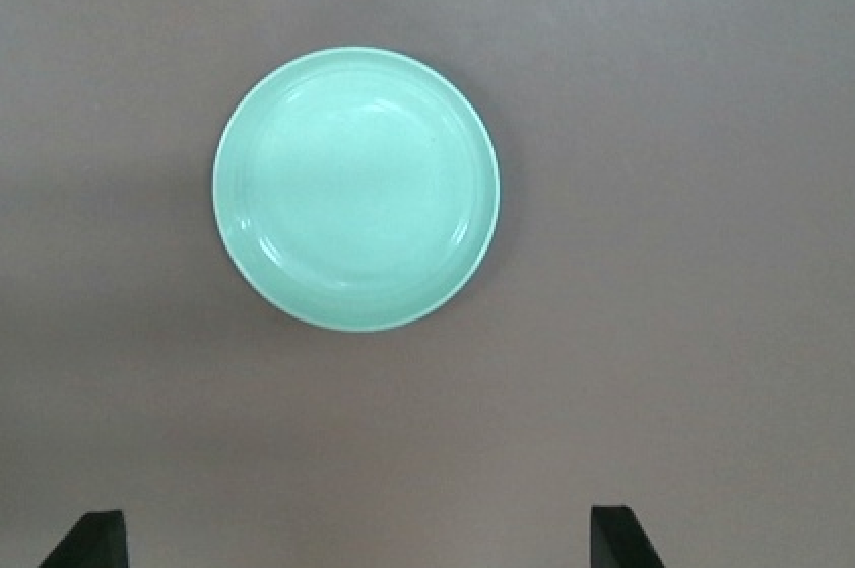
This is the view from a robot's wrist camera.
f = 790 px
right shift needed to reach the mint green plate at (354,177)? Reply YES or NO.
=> NO
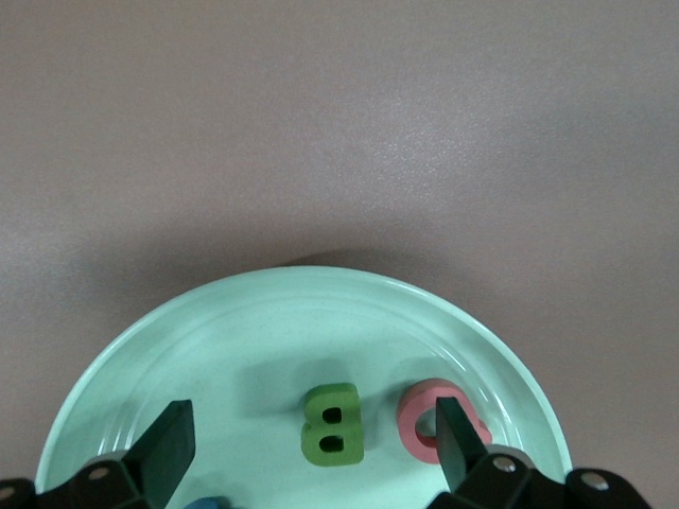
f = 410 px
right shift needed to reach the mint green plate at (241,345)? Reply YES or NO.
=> NO
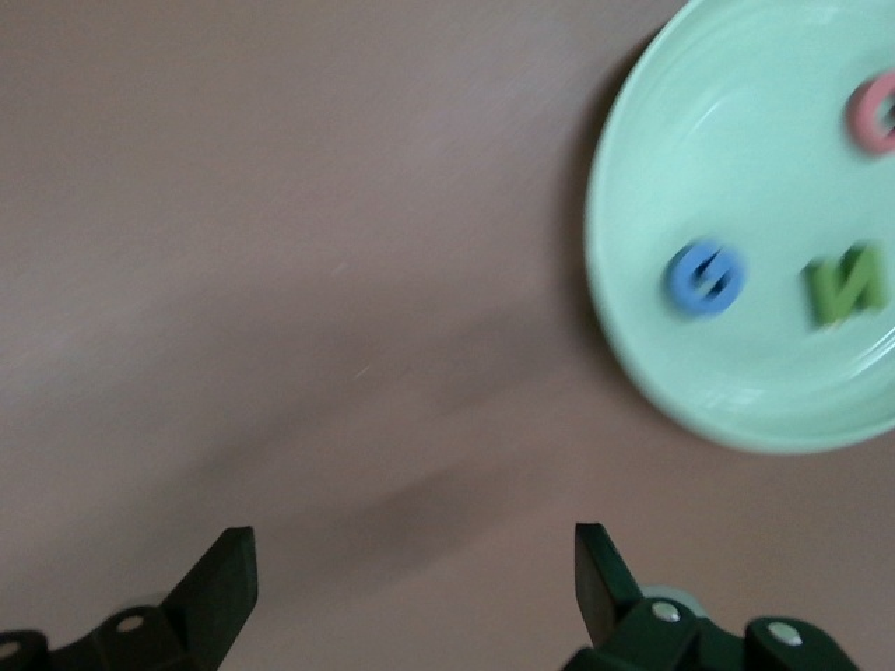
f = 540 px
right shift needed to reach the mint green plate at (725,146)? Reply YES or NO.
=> YES
